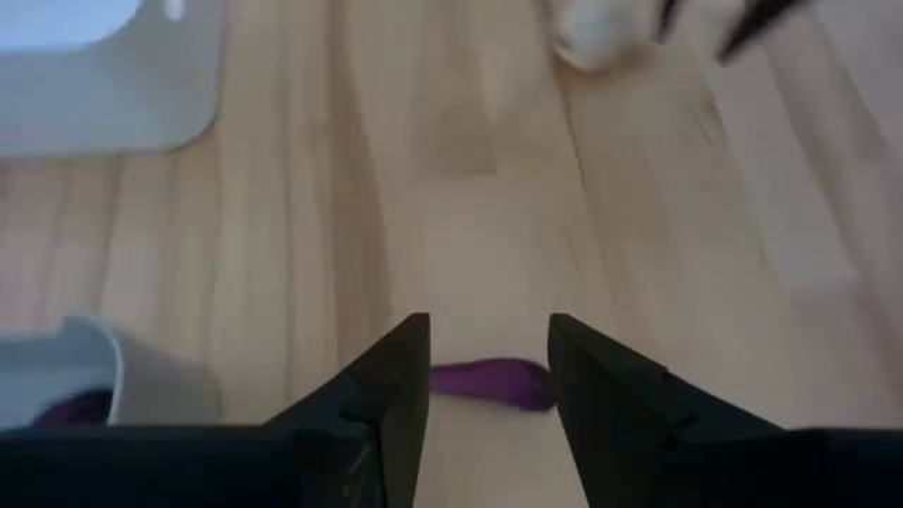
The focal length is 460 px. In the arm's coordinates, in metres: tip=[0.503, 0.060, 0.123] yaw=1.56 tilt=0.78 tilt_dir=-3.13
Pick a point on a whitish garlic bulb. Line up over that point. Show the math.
Whitish garlic bulb: pixel (597, 34)
Spot straight below the gripper: (482, 400)
Gap right in the image ≈ 0.069 m
Gap up in the image ≈ 0.196 m
Image right, in the arm's axes = (cos(yaw), sin(yaw)) = (cos(1.56), sin(1.56)) = (0.011, 1.000)
Image up, in the arm's axes = (-sin(yaw), cos(yaw)) = (-1.000, 0.011)
Move = gap right × image right + gap up × image up = 0.069 × (0.011, 1.000) + 0.196 × (-1.000, 0.011) = (-0.195, 0.071) m
New position = tip + move = (0.503, 0.060) + (-0.195, 0.071) = (0.308, 0.131) m
Length of the move = √((-0.195)² + 0.071²) = 0.208 m
Lined up before the move (within 0.02 m)? 0.208 ≥ 0.02, so no
